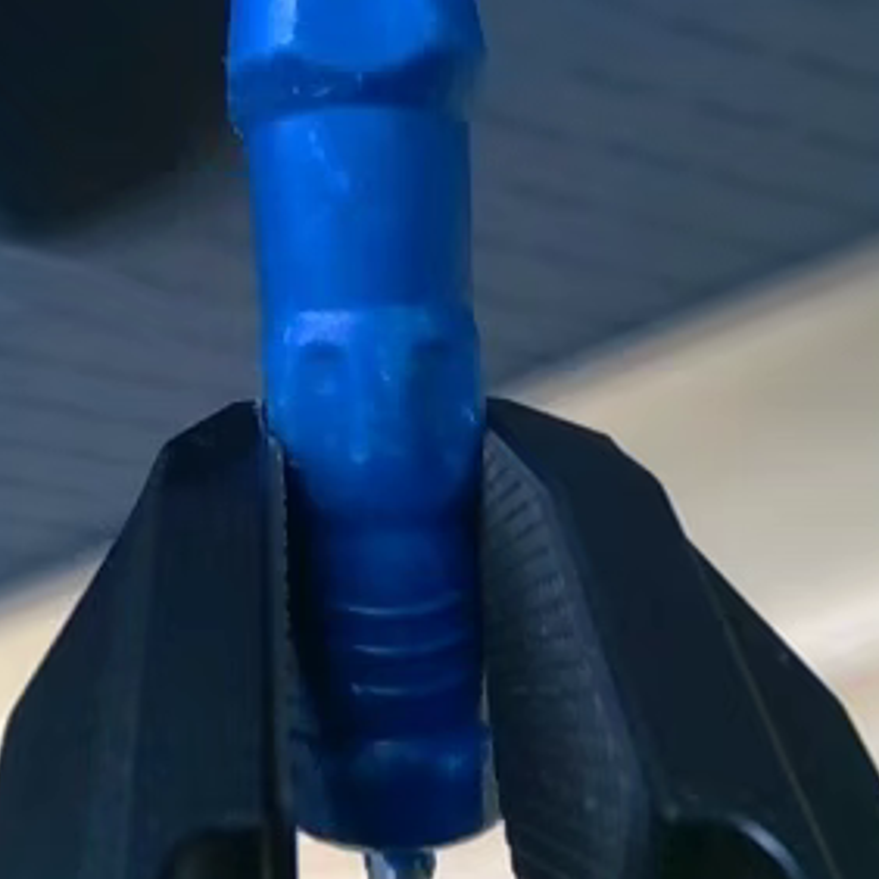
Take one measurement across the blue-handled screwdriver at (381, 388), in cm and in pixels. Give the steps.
Real size: about 1.6 cm
Edge pixels: (267, 390), (482, 388)
Size in the image = sqrt((482 - 267)^2 + (390 - 388)^2) = 215 px
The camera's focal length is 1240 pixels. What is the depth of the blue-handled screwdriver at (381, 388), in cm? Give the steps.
Depth = focal length * real size / size in the image = 1240 * 1.6 / 215 = 9.2 cm
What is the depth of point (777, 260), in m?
0.35
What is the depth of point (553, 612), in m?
0.07
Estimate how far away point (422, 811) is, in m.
0.09
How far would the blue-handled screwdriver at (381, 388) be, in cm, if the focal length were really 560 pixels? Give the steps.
Depth = focal length * real size / size in the image = 560 * 1.6 / 215 = 4.2 cm
